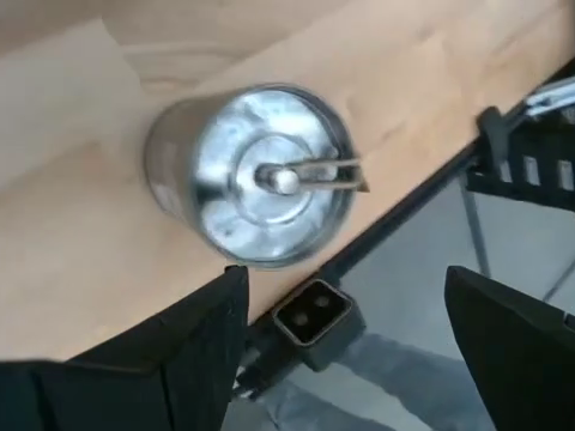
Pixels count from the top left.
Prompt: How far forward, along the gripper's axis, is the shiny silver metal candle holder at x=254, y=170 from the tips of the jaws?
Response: 5.5 cm more.

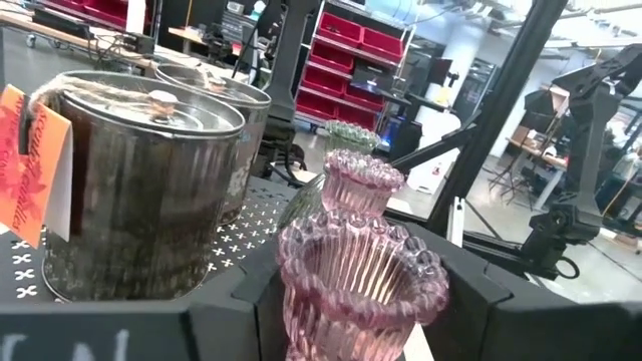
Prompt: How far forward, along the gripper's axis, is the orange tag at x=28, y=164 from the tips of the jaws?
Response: 1.2 cm more.

